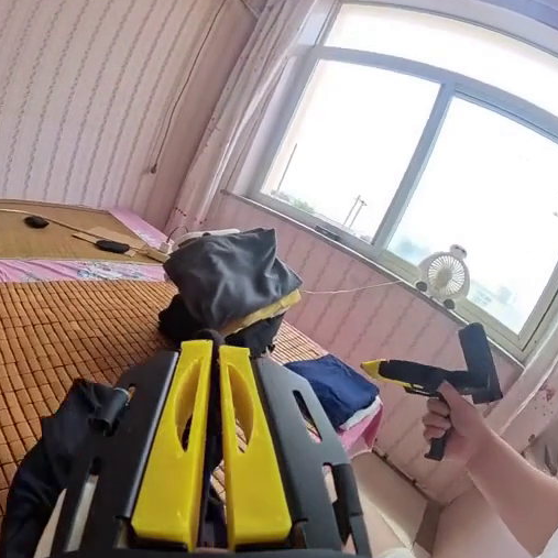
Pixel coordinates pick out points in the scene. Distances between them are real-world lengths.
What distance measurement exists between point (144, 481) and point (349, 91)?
2.362 m

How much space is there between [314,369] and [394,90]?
6.110 ft

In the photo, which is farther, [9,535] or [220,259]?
[220,259]

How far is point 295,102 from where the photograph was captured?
2.089 m

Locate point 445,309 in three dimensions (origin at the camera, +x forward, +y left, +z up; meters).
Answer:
(1.449, -0.836, -0.122)

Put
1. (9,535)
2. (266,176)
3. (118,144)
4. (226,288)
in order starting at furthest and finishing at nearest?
(266,176) → (118,144) → (226,288) → (9,535)

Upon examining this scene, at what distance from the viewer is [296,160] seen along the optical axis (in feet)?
7.010

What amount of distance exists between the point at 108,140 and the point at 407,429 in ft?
8.040

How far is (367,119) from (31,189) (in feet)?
6.830

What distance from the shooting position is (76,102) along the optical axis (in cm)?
139.2

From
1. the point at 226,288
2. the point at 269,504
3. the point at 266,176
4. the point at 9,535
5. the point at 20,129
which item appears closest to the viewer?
the point at 269,504

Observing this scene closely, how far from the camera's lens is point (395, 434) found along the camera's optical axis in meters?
1.528

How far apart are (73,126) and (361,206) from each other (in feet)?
5.835

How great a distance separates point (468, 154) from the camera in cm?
156.8

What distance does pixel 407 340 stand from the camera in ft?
5.113

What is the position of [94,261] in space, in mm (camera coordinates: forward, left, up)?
(1034, 687, 90)

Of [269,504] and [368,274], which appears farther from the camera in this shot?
[368,274]

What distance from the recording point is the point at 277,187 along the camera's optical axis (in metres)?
2.212

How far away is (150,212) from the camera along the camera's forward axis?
7.209ft

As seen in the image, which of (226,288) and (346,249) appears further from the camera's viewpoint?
(346,249)

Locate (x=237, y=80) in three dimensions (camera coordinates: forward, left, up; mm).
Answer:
(1990, 237, 1423)

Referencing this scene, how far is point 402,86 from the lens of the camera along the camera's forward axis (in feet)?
5.765

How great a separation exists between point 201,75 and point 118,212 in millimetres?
1146
